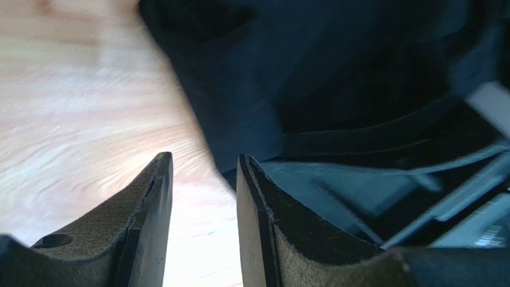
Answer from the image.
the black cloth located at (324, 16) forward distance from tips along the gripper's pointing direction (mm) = 97
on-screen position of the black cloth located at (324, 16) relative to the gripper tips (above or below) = above
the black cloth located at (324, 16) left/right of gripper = right
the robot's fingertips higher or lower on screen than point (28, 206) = higher
